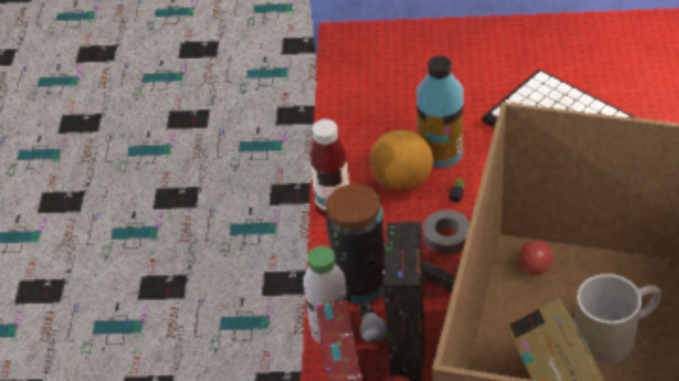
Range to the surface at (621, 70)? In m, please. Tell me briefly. The camera is separated from the surface at (621, 70) by 1.7 metres.
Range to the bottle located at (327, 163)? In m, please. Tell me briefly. The camera is separated from the bottle located at (327, 163) by 1.5 metres.
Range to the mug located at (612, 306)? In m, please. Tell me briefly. The camera is separated from the mug located at (612, 306) by 1.4 metres.
